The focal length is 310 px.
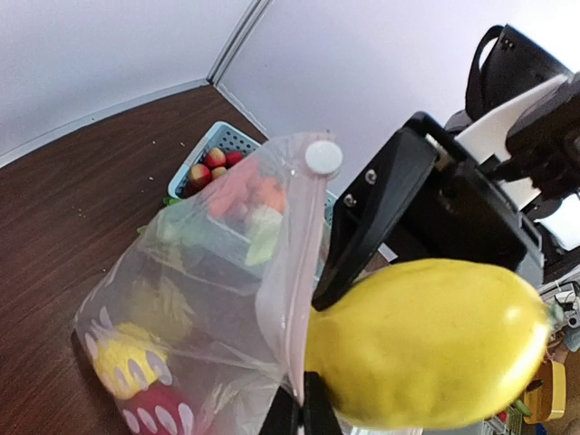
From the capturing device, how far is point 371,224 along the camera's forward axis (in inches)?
4.24

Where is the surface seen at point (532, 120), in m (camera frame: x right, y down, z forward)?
(0.087, -0.039, 0.085)

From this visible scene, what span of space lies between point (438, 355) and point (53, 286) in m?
0.418

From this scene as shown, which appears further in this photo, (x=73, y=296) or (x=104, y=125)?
(x=104, y=125)

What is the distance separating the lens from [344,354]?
8.1cm

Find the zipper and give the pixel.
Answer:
(305, 254)

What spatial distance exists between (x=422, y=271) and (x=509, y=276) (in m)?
0.028

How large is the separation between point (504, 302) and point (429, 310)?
0.022 metres

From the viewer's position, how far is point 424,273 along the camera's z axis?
8.6 cm

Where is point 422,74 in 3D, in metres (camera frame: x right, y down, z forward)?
(0.262, -0.318, 0.547)

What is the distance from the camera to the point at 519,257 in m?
0.119

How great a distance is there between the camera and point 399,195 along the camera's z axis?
110 mm

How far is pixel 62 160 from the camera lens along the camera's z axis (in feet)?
1.242

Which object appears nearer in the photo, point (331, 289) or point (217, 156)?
point (331, 289)

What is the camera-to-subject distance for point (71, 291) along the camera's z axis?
12.22 inches

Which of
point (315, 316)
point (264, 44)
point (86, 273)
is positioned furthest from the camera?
point (264, 44)

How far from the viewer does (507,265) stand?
12.3 cm

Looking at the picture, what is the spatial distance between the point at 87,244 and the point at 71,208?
0.206 ft
